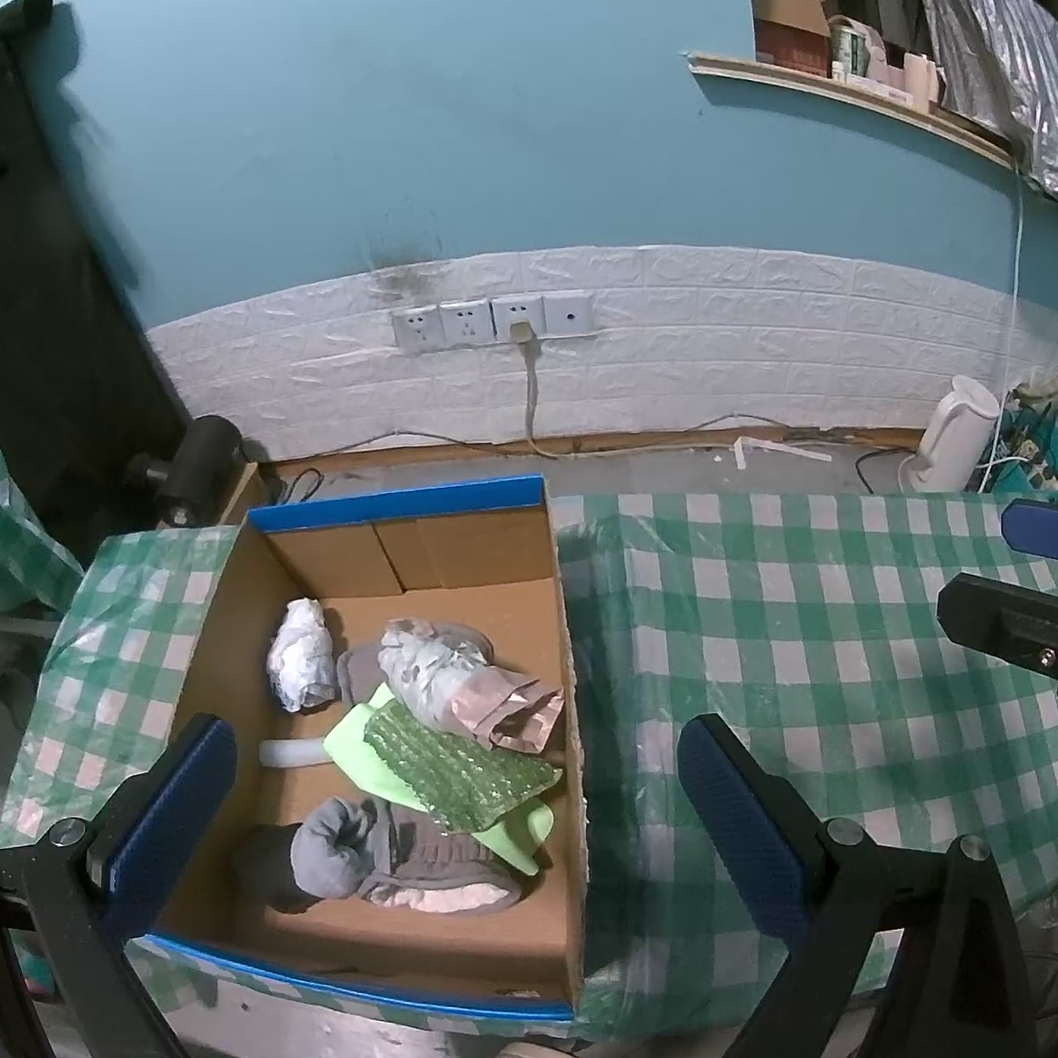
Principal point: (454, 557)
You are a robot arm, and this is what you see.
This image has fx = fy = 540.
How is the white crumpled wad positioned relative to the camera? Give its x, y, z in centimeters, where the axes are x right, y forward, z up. (-10.9, 37.4, -6.9)
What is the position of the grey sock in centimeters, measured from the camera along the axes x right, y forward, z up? (-6.0, 25.0, -15.3)
